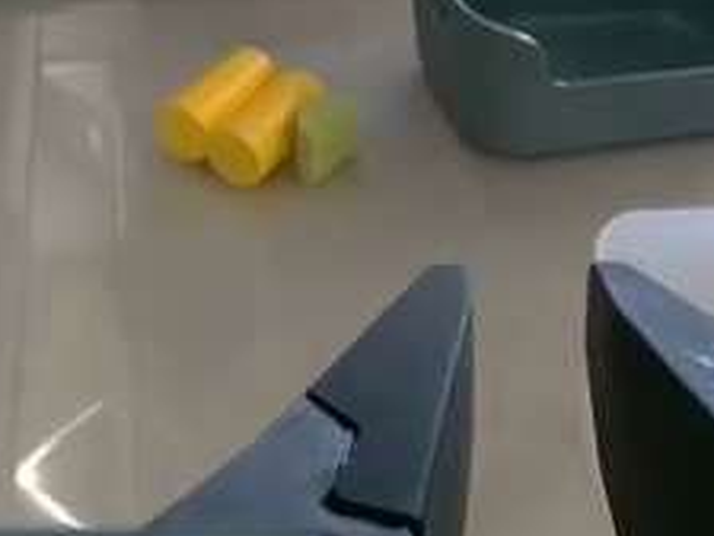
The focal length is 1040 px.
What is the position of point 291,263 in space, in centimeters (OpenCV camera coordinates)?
(-2.6, -0.3, 44.0)

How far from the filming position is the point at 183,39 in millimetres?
564

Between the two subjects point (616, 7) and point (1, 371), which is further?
point (616, 7)

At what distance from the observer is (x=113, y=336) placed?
40.8 cm

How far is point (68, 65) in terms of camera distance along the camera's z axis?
0.541 m

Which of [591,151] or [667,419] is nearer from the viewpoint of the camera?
[667,419]

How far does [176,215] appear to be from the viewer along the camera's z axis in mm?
459

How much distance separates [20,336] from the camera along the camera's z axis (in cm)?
40.6

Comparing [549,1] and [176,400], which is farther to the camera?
[549,1]

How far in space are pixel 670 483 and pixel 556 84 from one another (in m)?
0.395

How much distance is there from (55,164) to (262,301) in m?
0.129

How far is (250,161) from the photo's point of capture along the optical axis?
0.462m

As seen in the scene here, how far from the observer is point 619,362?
0.090 meters

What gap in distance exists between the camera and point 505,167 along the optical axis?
494mm

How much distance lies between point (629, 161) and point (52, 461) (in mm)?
295

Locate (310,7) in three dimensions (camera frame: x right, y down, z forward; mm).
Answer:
(-26, -151, 594)

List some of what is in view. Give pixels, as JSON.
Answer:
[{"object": "bin", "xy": [619, 55]}]

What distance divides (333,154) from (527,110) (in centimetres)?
9.1
